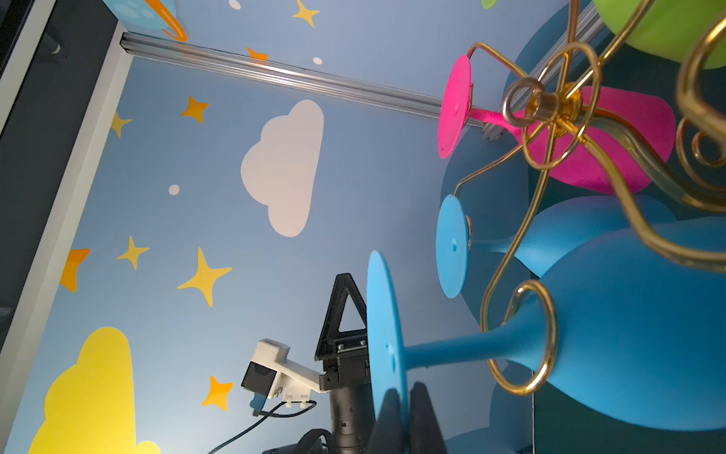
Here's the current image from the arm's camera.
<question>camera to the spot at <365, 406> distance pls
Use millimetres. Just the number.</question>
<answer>309</answer>
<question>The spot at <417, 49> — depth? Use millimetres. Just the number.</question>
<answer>626</answer>
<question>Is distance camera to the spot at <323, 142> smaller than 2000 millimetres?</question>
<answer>yes</answer>
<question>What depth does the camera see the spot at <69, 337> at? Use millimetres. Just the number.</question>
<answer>639</answer>
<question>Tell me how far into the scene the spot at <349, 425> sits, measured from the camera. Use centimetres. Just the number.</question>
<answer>31</answer>
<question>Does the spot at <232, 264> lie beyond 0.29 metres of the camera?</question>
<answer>yes</answer>
